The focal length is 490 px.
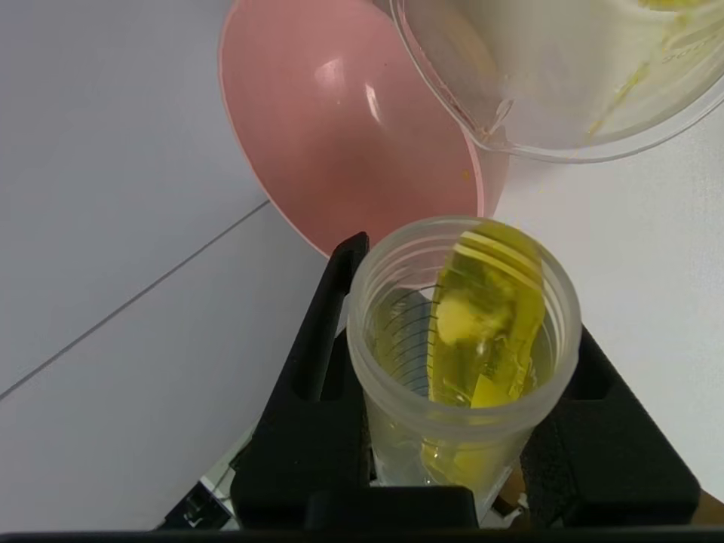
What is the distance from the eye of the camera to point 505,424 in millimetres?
71

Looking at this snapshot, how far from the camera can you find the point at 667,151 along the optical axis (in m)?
0.197

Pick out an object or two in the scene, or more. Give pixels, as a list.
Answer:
- tipped yellow tube [464, 340]

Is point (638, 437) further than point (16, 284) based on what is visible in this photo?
No

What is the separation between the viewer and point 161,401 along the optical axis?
0.464 m

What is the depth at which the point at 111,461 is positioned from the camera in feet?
1.446

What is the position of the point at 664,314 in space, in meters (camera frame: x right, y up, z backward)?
(0.161, -0.023, -0.247)

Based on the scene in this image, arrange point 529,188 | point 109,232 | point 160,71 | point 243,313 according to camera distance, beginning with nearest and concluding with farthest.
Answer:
1. point 529,188
2. point 160,71
3. point 109,232
4. point 243,313

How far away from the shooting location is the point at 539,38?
8.17 inches

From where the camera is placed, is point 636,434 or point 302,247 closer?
point 636,434

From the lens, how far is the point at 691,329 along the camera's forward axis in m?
0.242

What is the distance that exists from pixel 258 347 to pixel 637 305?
420mm

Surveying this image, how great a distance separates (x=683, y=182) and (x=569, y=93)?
0.063 m

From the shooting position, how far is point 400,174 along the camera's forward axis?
0.923 feet

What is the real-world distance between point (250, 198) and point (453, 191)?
0.712ft

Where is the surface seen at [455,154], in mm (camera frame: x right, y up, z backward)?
(50, 62, -254)

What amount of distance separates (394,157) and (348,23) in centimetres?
7.8

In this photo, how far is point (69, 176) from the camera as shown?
0.908ft
